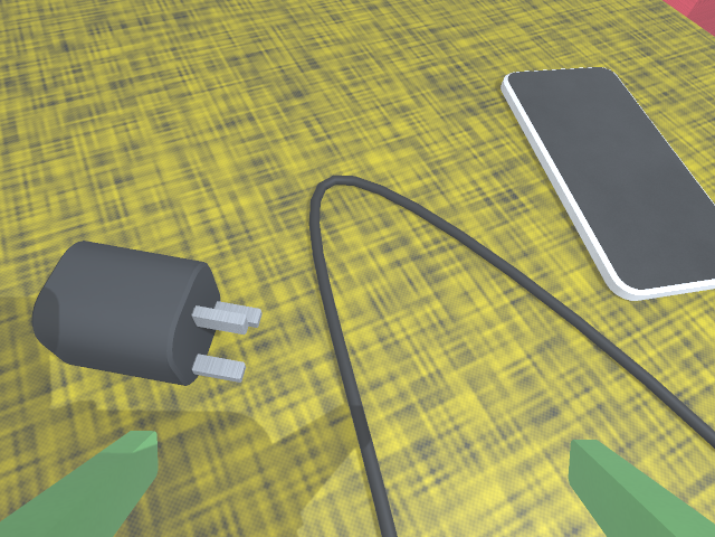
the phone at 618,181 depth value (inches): 9.5
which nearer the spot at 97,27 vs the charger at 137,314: charger at 137,314
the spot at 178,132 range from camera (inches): 9.7
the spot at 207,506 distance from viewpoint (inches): 6.2
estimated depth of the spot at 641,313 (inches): 8.2
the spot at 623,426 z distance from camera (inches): 7.1
